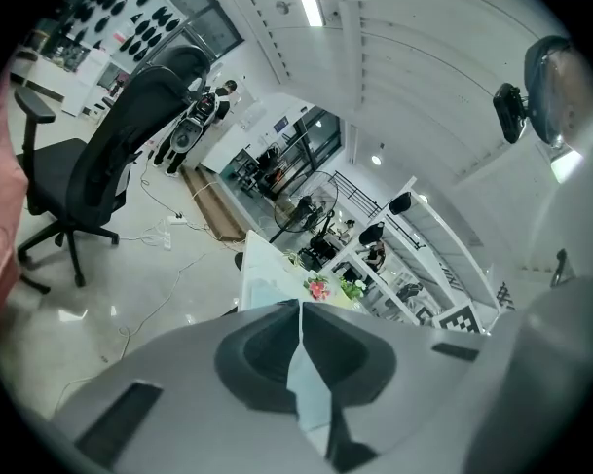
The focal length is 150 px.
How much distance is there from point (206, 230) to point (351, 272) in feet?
8.488

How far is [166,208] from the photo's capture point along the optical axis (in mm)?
1254

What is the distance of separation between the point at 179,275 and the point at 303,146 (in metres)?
5.438

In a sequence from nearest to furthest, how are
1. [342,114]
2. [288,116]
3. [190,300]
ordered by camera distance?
[190,300] < [342,114] < [288,116]

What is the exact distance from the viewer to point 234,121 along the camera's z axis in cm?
211.6

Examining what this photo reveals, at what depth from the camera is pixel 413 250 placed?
1126mm

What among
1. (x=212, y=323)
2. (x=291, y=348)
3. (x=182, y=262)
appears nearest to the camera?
(x=212, y=323)

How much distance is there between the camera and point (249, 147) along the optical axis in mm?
3153

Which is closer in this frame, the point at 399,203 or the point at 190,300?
the point at 190,300

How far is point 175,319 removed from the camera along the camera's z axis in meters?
0.675

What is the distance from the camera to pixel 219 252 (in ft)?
4.934

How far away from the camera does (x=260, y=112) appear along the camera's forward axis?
94.87 inches

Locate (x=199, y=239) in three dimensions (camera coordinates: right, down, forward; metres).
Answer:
(-1.018, 0.036, 1.384)

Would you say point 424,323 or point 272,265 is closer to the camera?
point 272,265

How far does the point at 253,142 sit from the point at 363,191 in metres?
5.188

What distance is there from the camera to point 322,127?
4797 millimetres

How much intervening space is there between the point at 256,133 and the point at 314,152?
3.250 meters

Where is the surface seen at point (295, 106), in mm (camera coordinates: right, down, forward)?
(-39, -3388, 3041)

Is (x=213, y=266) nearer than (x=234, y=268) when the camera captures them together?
Yes

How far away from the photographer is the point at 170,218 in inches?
47.85

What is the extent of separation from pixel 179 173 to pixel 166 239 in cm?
162.7

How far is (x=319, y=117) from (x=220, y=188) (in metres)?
4.388

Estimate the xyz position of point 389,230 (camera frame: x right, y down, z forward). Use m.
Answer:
(0.854, -0.058, 1.209)
